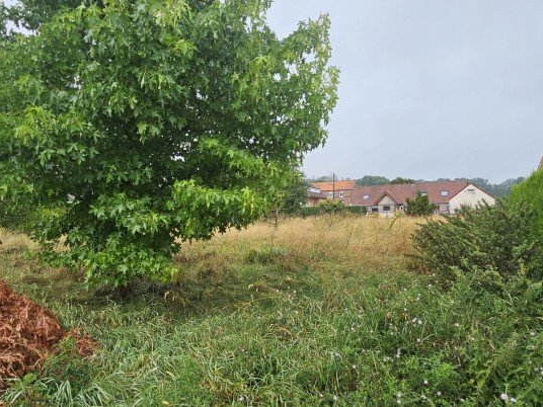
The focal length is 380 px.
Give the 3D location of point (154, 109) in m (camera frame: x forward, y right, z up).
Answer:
(3.73, -1.18, 0.94)

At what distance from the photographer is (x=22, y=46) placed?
388 centimetres

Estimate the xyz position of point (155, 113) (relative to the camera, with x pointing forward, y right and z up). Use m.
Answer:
(3.61, -1.14, 0.87)

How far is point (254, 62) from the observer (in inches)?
144

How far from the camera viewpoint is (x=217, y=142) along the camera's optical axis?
381 centimetres

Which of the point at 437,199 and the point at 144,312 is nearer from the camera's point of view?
the point at 144,312

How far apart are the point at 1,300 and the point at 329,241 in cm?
741

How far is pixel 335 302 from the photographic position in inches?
180

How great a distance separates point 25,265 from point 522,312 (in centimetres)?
782

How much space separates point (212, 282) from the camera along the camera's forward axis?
6.02 m

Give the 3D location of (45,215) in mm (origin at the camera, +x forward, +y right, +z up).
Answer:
(4758, -2999, -153)

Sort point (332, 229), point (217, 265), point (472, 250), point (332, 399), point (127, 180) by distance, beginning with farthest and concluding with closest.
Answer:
point (332, 229)
point (217, 265)
point (472, 250)
point (127, 180)
point (332, 399)

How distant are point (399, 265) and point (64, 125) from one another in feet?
19.8

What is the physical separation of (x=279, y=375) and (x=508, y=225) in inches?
146

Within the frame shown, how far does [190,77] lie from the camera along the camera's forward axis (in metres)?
3.96

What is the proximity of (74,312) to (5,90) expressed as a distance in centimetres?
255

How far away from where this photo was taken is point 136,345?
358 centimetres

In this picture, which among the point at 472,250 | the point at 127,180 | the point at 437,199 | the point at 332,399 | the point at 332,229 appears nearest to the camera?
the point at 332,399

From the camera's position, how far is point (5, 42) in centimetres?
431

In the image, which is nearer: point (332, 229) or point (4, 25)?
point (4, 25)

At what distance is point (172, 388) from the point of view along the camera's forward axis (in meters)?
2.71

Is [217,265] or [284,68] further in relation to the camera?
[217,265]

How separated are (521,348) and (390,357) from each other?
84cm
